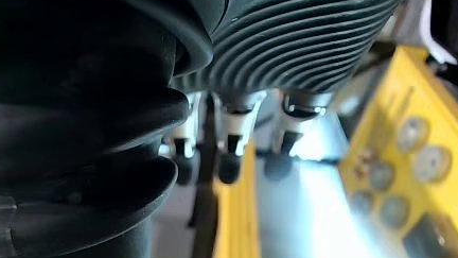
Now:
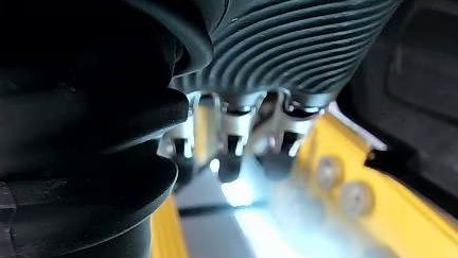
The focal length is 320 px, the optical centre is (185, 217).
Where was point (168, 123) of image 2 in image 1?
on the gripper
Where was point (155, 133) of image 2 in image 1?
on the gripper
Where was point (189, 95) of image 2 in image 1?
on the gripper
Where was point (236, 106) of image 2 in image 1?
on the gripper
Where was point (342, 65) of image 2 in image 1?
on the gripper
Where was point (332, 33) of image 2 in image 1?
on the gripper
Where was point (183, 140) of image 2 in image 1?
on the gripper
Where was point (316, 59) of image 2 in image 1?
on the gripper
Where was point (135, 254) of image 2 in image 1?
on the gripper
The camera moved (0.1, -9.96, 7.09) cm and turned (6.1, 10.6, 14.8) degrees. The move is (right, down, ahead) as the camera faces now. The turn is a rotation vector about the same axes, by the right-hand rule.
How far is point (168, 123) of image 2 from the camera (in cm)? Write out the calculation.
In image 1: it moves with the camera, so can't triangulate
Depth by eye ≈ 6.4 cm
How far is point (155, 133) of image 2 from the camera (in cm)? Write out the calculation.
In image 1: it moves with the camera, so can't triangulate
Depth by eye ≈ 6.3 cm
